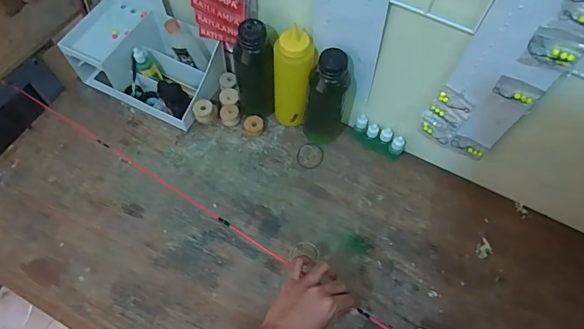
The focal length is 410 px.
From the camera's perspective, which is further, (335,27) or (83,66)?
(83,66)

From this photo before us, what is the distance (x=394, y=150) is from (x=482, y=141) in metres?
0.145

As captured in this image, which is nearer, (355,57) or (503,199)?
(355,57)

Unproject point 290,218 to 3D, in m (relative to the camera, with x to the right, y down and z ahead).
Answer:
(-0.002, 0.086, 0.661)

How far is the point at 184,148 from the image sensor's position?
71.1 cm

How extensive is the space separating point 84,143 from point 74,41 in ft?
0.580

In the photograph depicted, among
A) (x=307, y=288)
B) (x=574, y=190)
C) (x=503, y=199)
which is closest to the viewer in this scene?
(x=307, y=288)

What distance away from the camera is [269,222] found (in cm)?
65.9

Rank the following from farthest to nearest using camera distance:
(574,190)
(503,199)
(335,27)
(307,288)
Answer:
(503,199) > (574,190) > (335,27) > (307,288)

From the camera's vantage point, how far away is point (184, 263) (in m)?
0.626

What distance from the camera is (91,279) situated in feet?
1.996

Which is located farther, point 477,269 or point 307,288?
point 477,269

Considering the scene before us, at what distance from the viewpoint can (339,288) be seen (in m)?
0.515

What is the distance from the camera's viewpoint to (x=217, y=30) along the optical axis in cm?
67.3

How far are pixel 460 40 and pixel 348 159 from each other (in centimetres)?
27.9

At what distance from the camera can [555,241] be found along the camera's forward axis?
0.646 metres

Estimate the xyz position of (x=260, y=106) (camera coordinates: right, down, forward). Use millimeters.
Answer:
(-55, -101, 721)

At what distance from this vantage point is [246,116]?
0.724 meters

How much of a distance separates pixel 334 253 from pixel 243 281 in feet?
0.473

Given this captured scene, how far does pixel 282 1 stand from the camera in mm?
589

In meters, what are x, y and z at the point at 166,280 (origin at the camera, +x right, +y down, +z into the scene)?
(-0.186, 0.172, 0.613)

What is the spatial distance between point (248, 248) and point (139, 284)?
0.168m

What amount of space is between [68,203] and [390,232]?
51.1cm
